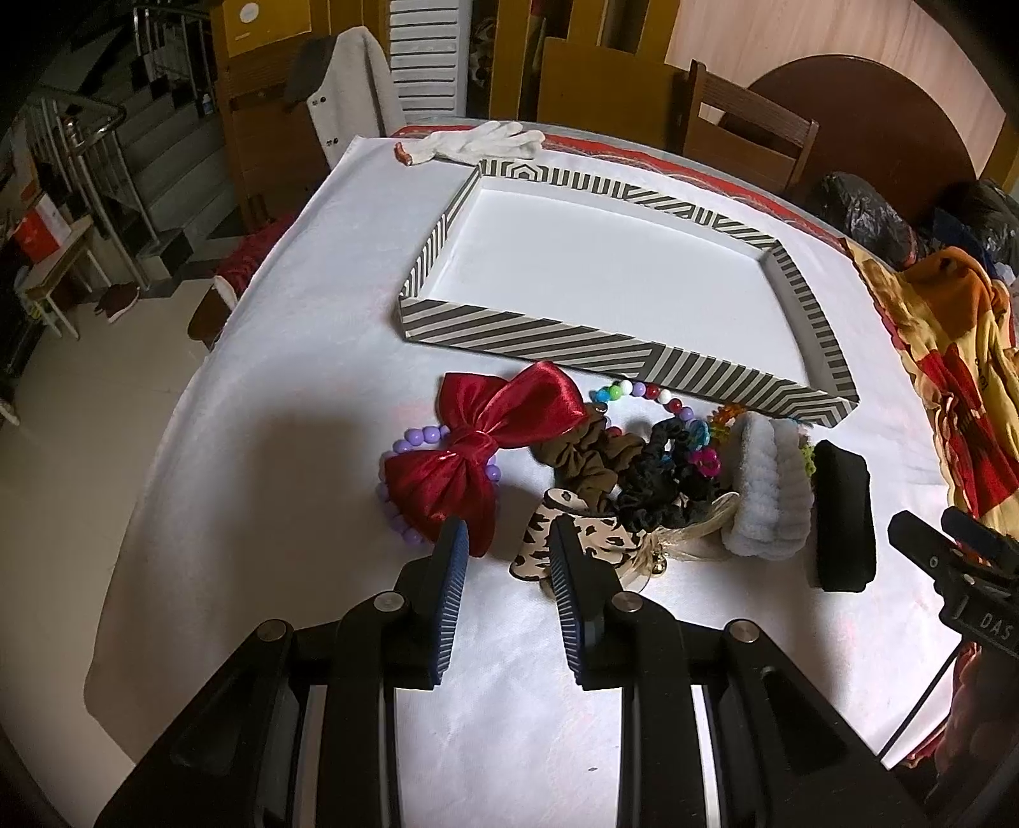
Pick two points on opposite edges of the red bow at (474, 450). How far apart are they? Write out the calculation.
Physical size: about 10.5 cm
Edge pixels: (417, 529), (539, 362)
Apparent size = sqrt((539 - 417)^2 + (529 - 362)^2) = 207 px
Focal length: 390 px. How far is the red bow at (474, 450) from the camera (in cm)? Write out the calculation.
Depth = focal length * physical size / apparent size = 390 * 10.5 / 207 = 19.8 cm
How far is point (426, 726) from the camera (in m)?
0.146
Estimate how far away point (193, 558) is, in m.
0.165
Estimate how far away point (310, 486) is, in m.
0.195
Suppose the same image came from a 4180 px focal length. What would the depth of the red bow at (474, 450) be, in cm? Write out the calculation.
Depth = focal length * physical size / apparent size = 4180 * 10.5 / 207 = 212.0 cm
